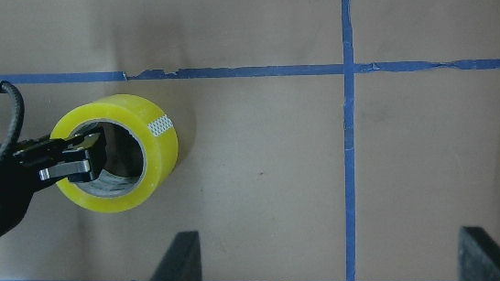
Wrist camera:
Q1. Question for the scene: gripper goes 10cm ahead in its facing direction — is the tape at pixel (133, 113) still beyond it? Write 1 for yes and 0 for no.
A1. 1

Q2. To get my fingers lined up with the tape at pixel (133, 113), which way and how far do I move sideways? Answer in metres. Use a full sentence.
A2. For the fingers to line up with the tape at pixel (133, 113), the hand should shift 0.165m to the left.

